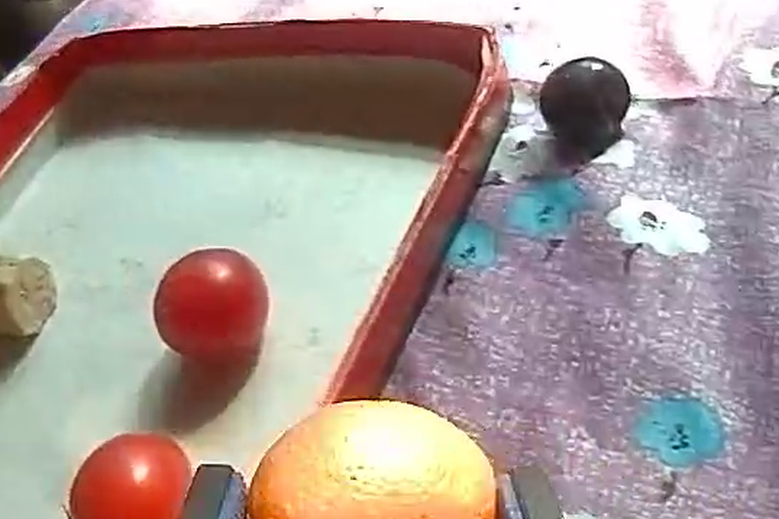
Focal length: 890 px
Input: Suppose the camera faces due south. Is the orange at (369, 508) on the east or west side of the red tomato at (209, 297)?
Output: west
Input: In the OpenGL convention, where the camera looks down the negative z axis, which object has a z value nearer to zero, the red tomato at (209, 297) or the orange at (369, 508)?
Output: the orange
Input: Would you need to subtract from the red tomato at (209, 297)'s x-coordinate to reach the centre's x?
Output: no
